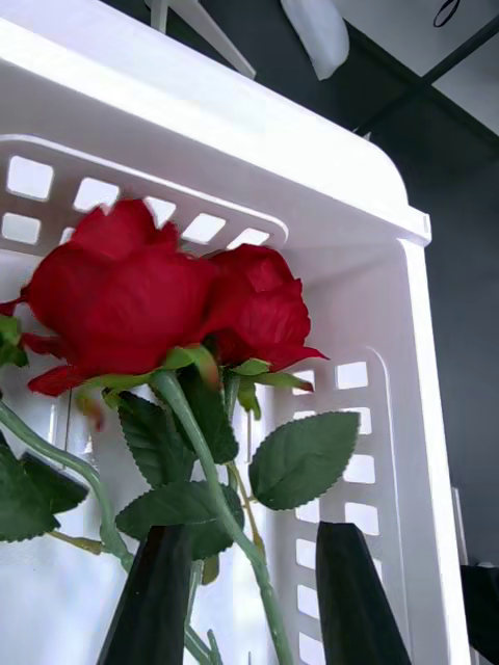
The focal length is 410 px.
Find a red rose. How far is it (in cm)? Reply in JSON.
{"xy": [116, 292], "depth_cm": 14.1}
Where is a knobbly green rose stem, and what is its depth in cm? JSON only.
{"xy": [168, 387], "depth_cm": 16.5}
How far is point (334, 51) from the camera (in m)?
1.590
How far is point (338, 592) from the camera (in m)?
0.081
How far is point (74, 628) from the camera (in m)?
0.184
